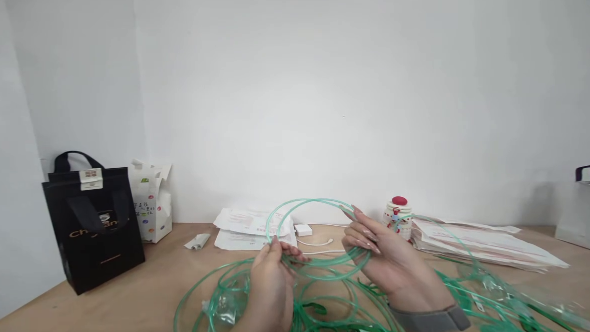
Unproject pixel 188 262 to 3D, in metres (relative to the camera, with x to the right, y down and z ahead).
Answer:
(-0.280, 0.332, 0.395)

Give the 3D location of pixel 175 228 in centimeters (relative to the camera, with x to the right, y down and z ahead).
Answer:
(-43.5, 29.9, 53.5)

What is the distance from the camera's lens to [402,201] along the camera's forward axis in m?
0.559

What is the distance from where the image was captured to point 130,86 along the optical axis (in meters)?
0.462

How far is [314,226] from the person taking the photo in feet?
1.953

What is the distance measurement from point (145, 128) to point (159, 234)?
48.5 cm

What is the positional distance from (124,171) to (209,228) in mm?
390

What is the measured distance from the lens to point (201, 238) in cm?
48.0

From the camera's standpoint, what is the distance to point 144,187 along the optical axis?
0.432 metres

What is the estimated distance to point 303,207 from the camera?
2.275 ft

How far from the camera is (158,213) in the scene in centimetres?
44.8

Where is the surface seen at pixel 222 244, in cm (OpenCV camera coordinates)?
(-21.9, 30.6, 45.6)

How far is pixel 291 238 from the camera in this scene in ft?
1.686

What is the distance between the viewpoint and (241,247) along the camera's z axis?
46.7 cm
